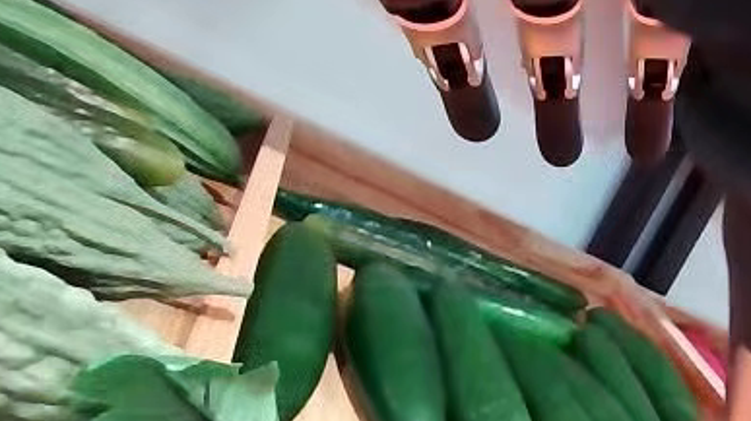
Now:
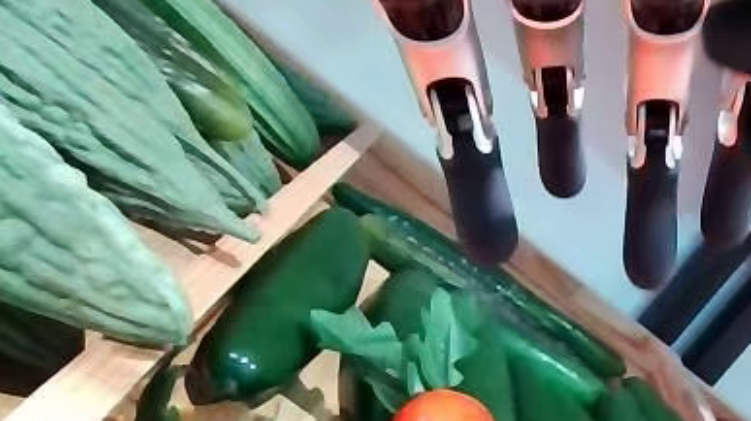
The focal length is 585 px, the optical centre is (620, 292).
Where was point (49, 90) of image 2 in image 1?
[15, 206]
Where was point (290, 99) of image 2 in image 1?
[198, 114]
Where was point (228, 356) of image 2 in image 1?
hidden
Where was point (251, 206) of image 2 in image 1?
[213, 248]
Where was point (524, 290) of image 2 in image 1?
[477, 250]
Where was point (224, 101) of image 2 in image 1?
[151, 148]
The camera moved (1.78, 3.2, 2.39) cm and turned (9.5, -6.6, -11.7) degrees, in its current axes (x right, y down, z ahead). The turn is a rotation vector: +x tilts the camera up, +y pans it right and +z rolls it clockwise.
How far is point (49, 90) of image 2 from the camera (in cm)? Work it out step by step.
Same point in image 1: (15, 206)
Lens distortion: small
Corrected for the turn = (15, 206) rotated by (-9.5, 6.6, 11.7) degrees = (168, 207)
Shift in x = 168 - 49 = 119 px
Pixels from centre = 168 - 620 = -452 px
Depth = (focal length × move right - pixels from centre × move ahead) / shift = (585 × 1.78 - (-452) × 2.39) / 119 = (1041.3 - (-1080.28)) / 119 = 2121.58 / 119 = 17.8 cm
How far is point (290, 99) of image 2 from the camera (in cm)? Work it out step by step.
Same point in image 1: (198, 114)
Lens distortion: small
Corrected for the turn = (198, 114) rotated by (-9.5, 6.6, 11.7) degrees = (338, 158)
Shift in y = 158 - 99 = 59 px
Pixels from centre = 158 - 292 = -134 px
Depth = (focal length × move down - pixels from centre × move ahead) / shift = (585 × 3.2 - (-134) × 2.39) / 59 = (1872 - (-320.26)) / 59 = 2192.26 / 59 = 37.2 cm
